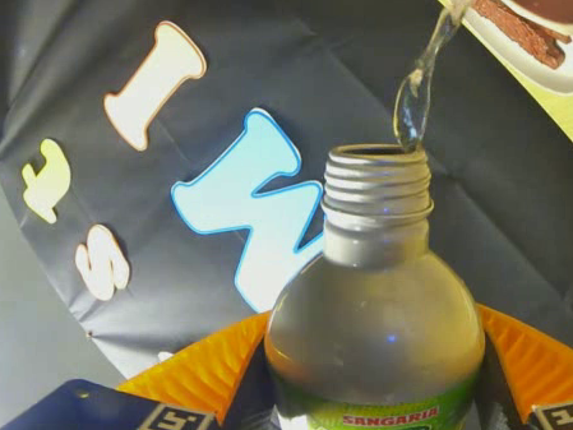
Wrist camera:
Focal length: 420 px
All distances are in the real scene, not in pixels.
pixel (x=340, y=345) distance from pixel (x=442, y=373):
2.8 cm
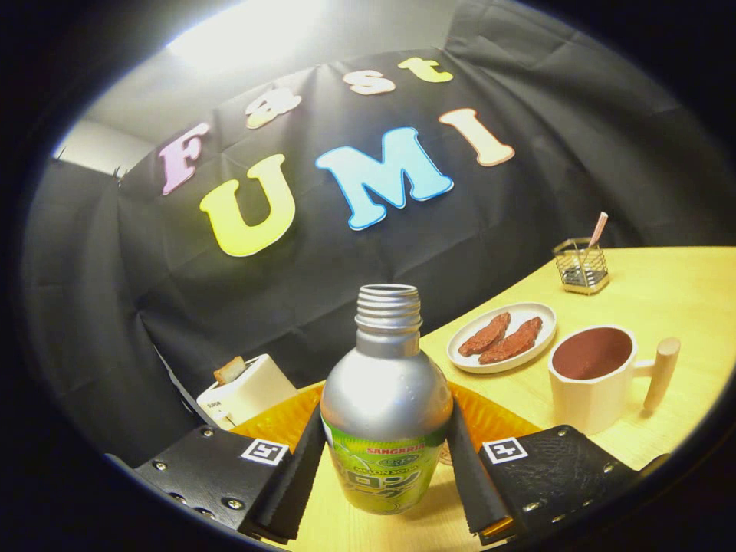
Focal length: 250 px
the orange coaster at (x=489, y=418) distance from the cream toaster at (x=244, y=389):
33.4 cm
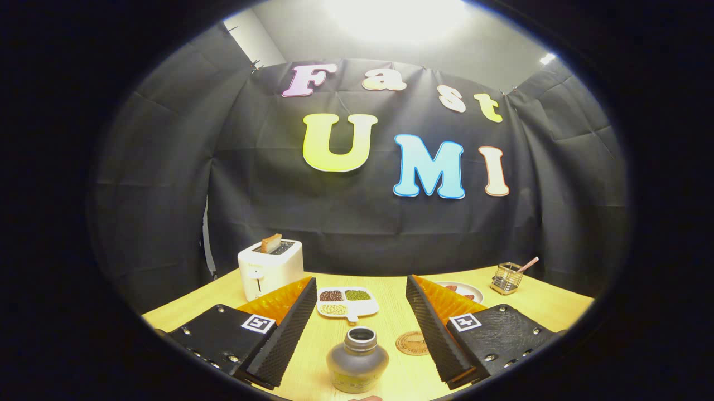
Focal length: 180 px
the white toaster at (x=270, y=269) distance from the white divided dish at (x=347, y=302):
18.2 cm
